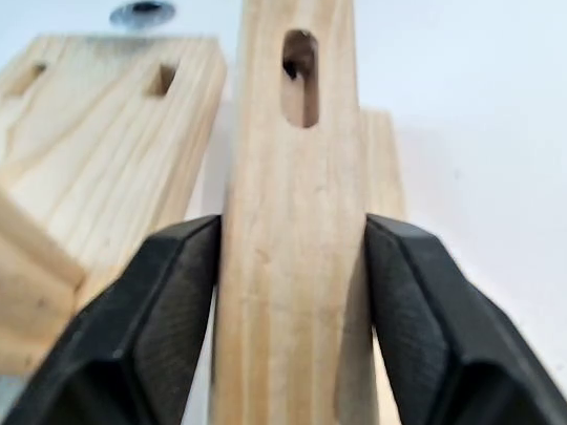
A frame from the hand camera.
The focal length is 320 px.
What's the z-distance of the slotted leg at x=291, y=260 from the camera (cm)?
That's 8.2 cm.
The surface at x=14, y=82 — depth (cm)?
17.8 cm, roughly.
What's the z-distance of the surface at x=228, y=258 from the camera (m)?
The surface at x=228, y=258 sits about 0.082 m away.
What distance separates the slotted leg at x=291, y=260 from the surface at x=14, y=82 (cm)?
The distance is about 20.0 cm.
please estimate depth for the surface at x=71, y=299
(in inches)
Close to 4.6 in.
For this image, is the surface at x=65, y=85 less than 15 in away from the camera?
yes
